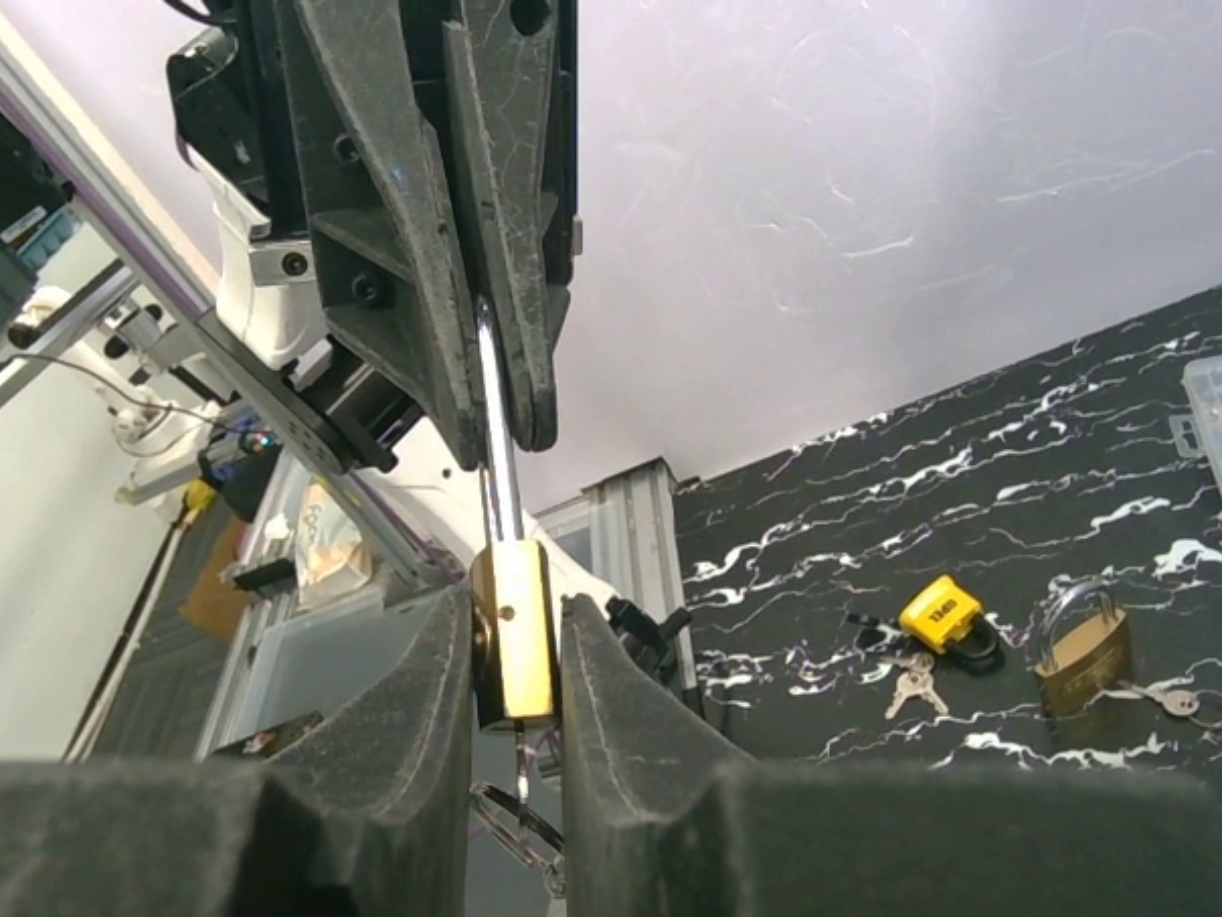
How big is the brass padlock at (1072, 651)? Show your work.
Actual size ~ 6.7 cm
Edges: (1036, 675), (1126, 616)
Size in the image = sqrt((1126 - 1036)**2 + (675 - 616)**2) = 108 px
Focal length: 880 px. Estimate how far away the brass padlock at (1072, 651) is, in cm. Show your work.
Distance from the camera = focal length * actual size / size in the image = 880 * 6.7 / 108 = 54.6 cm
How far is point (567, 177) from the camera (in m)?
0.201
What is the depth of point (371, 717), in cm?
9.1
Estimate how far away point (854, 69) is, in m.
0.676
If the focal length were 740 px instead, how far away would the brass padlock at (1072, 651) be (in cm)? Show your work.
Distance from the camera = focal length * actual size / size in the image = 740 * 6.7 / 108 = 45.9 cm
